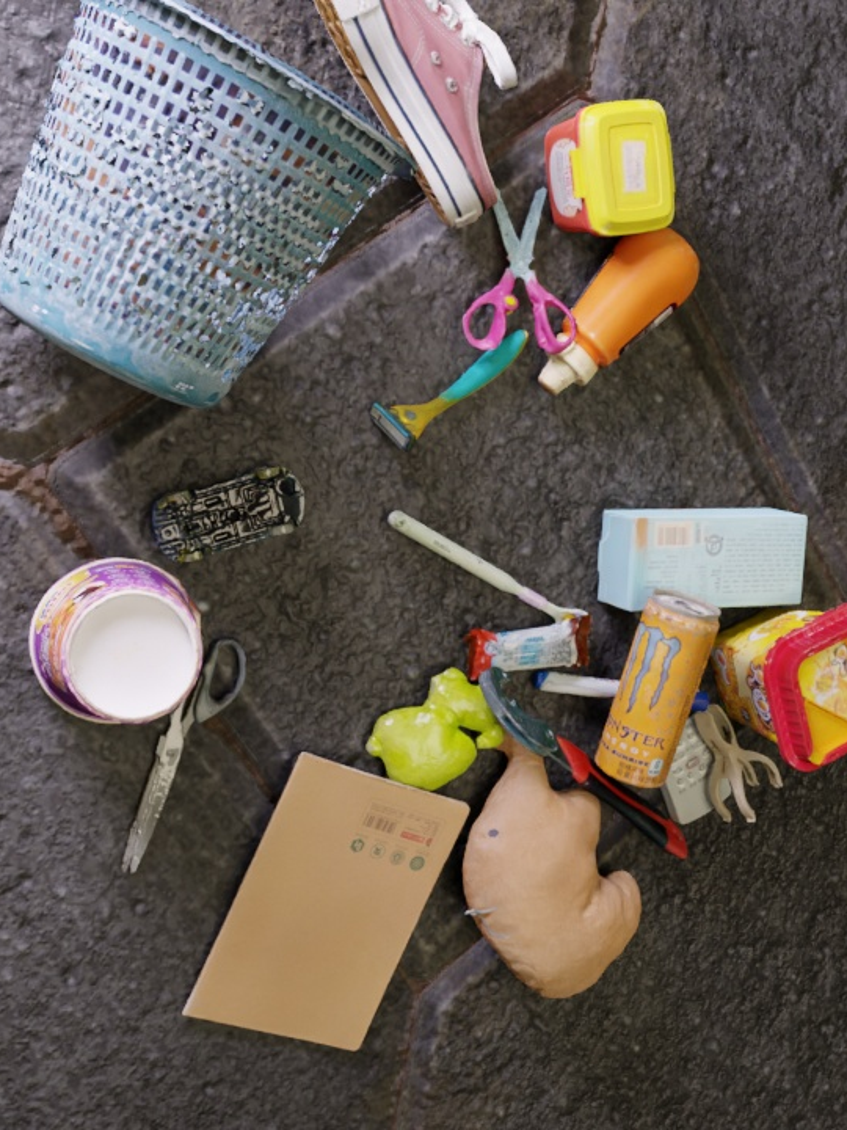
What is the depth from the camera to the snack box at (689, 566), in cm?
115.4
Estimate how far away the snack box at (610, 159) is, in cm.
104.6
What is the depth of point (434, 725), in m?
1.055
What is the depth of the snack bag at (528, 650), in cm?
109.5
